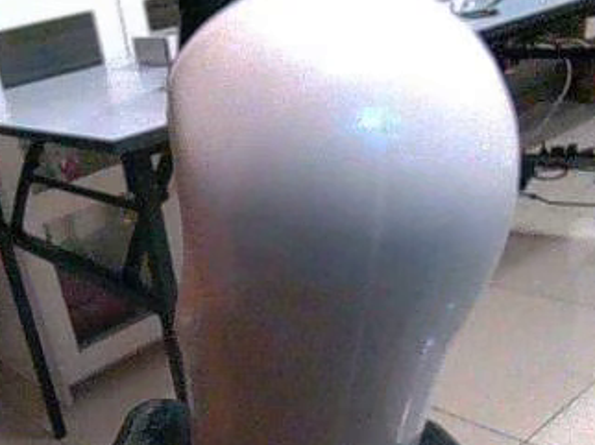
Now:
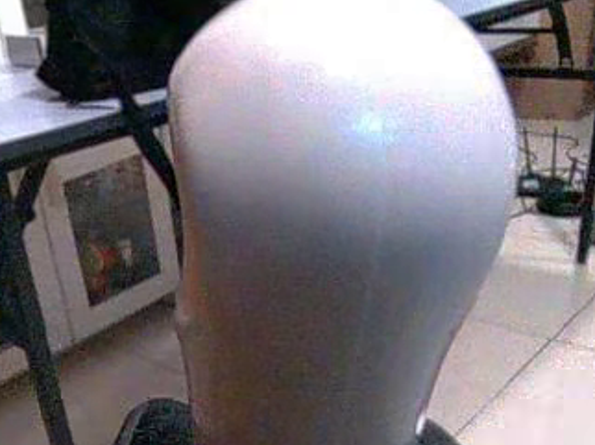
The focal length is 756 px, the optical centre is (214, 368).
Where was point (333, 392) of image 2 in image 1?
on the gripper
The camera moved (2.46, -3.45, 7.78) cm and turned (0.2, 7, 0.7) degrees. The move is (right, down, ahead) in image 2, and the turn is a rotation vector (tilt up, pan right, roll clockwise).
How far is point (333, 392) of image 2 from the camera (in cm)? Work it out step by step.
Same point in image 1: it moves with the camera, so can't triangulate
Depth by eye ≈ 5.5 cm
